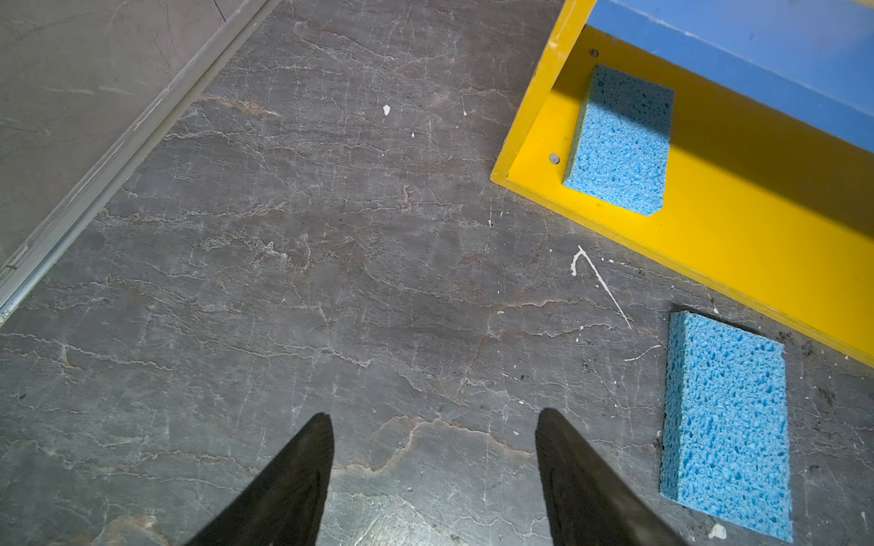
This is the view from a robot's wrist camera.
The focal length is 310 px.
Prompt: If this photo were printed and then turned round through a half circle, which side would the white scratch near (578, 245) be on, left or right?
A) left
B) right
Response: A)

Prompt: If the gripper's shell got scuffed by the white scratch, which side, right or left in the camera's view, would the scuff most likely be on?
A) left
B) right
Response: B)

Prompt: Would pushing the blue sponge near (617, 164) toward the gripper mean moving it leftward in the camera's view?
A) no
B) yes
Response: B)

